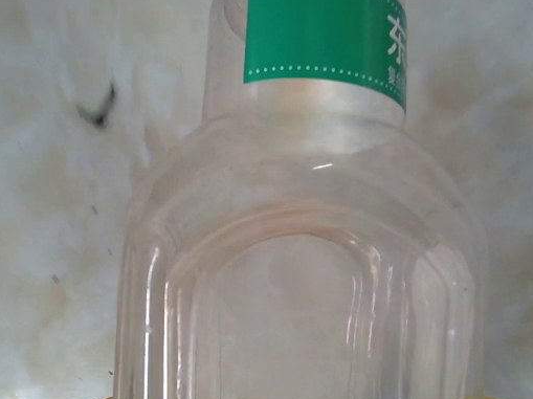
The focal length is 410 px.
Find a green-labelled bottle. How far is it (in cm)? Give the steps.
Position in the image: (300, 308)
Edge pixels: (125, 245), (484, 245)
Apparent size = 484 − 125 = 359 px
True size ≈ 23.1 cm
Distance = focal length × true size / apparent size = 410 × 23.1 / 359 = 26.4 cm
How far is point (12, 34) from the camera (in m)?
0.272
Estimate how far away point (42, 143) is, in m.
0.260
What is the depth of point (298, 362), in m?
0.249
